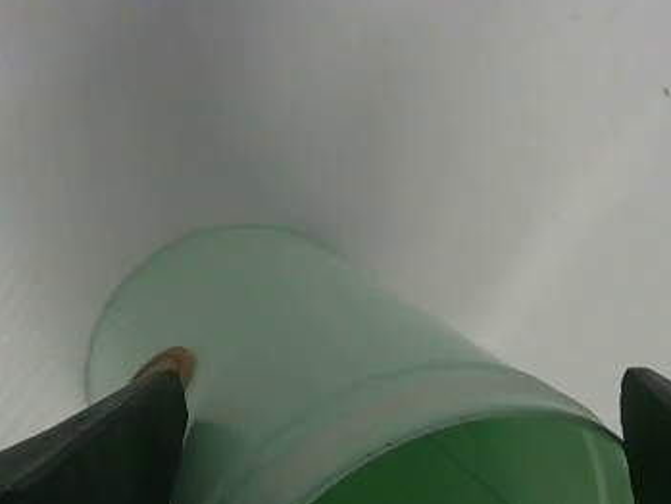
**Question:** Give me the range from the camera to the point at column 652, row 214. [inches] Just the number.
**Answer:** 12.8

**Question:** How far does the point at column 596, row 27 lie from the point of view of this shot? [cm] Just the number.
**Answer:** 29.2

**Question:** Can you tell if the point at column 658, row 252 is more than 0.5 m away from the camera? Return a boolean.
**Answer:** false

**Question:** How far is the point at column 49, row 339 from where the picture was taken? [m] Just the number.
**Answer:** 0.245

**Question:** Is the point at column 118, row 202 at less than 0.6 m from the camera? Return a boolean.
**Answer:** true

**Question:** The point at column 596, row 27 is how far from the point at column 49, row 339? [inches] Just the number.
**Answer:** 9.1

